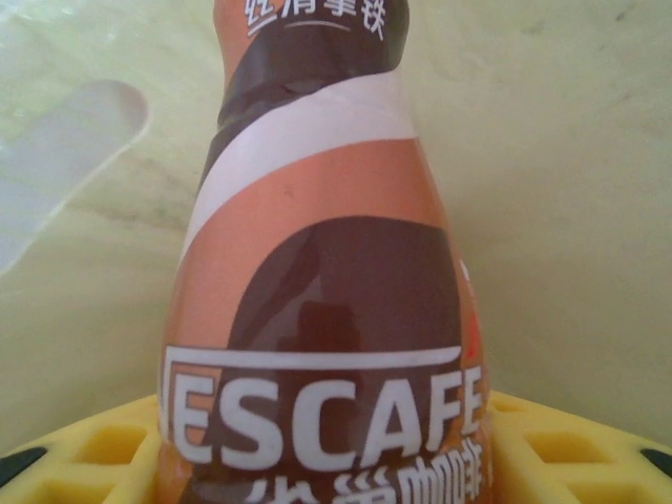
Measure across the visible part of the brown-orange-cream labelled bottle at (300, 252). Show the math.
Real size ≈ 4.6 cm
Endpoints: (183, 252), (456, 252)
Size in pixels = 456 - 183 = 273 px
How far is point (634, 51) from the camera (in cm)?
10.7
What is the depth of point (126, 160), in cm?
16.4
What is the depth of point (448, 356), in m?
0.061
